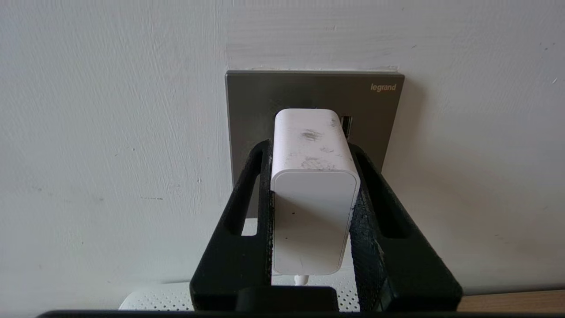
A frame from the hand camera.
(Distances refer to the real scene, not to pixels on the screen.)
The vector from the point at (404, 81) to the point at (167, 90) has a length of 4.7 in.
The segment joining the point at (154, 129) and the point at (339, 176) has a length of 4.2 in.
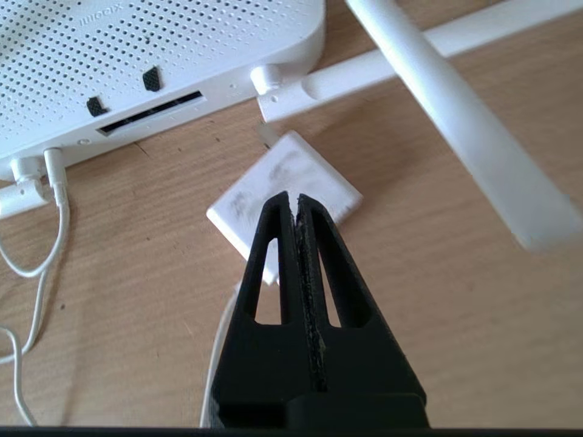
The vector from the point at (57, 64) to the point at (104, 373) has a length of 7.1 in.
The segment joining the point at (101, 369) and the point at (102, 189) has a length of 4.3 in.
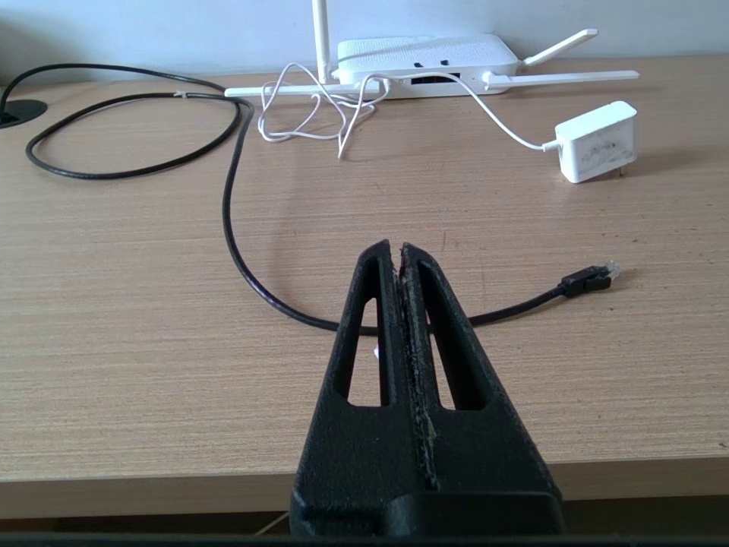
The vector from the point at (86, 181) to the point at (394, 82) has a length of 13.5 in.
The segment joining the point at (681, 193) and the point at (85, 264) has a length of 19.0 in.
